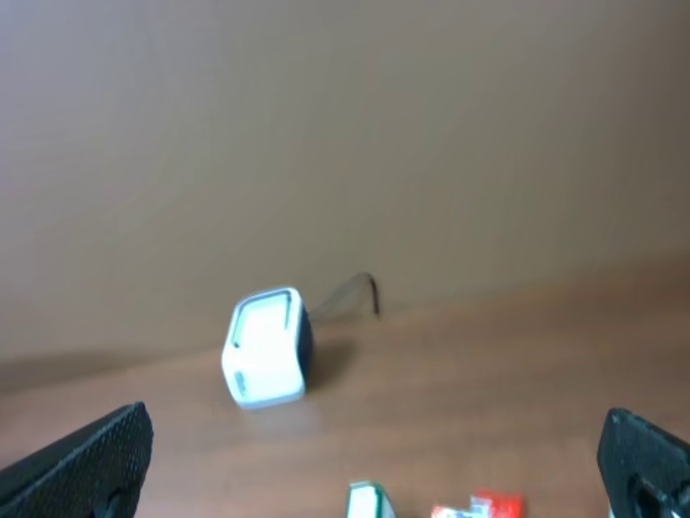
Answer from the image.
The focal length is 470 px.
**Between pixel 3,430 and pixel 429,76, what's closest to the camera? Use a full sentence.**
Checking pixel 3,430 against pixel 429,76, the one with less depth is pixel 429,76.

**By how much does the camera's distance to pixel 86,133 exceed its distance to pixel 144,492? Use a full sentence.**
Pixel 86,133 is more remote from the camera than pixel 144,492 by 19.0 cm.

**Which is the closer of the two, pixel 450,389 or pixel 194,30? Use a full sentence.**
The nearer to the camera, of pixel 450,389 and pixel 194,30, is pixel 450,389.

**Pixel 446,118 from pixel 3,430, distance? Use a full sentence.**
A string stretched from pixel 446,118 to pixel 3,430 would measure 75.8 cm.

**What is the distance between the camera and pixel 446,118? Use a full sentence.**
Seen from the camera, pixel 446,118 lies at a depth of 55.4 cm.

